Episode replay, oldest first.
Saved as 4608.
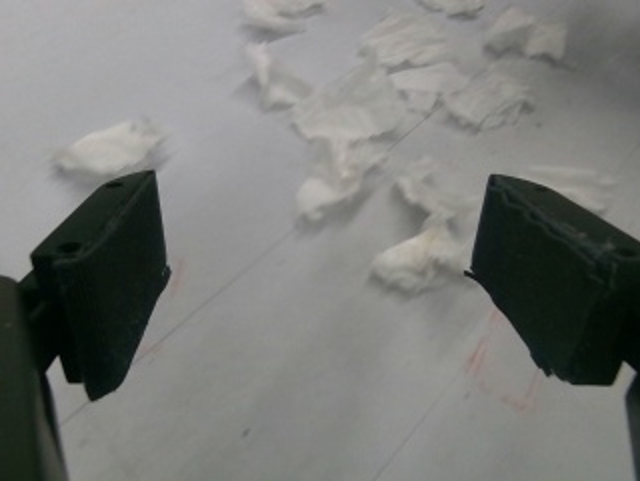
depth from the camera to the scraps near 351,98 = 24 cm.
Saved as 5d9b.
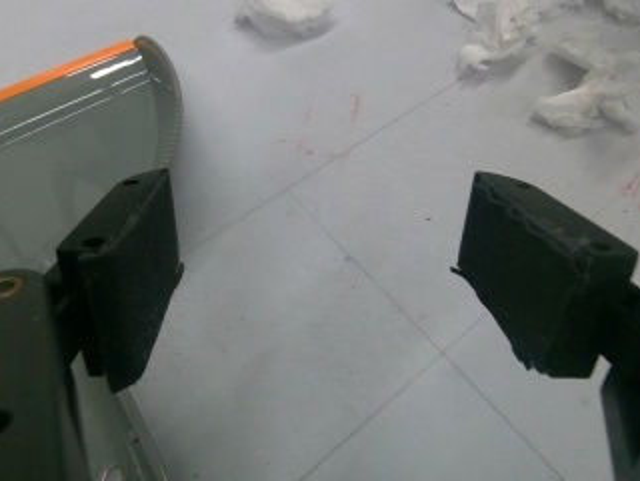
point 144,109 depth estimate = 22 cm.
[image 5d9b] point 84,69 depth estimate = 23 cm.
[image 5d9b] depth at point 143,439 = 14 cm.
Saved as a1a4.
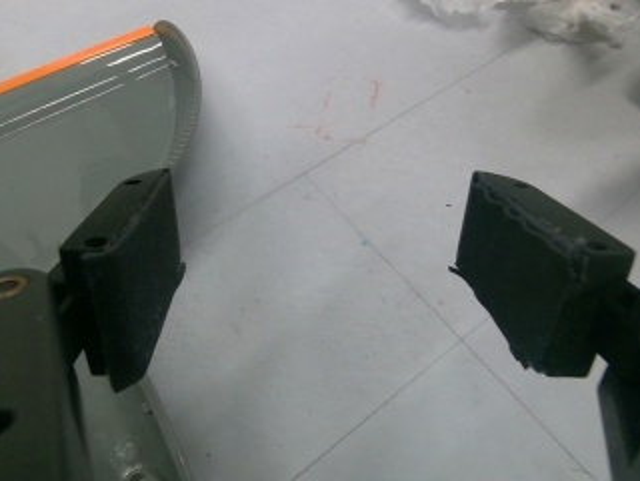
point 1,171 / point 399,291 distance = 19 cm.
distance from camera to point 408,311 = 16 cm.
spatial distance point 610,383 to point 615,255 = 2 cm.
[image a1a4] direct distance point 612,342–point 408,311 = 9 cm.
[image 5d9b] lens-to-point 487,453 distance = 14 cm.
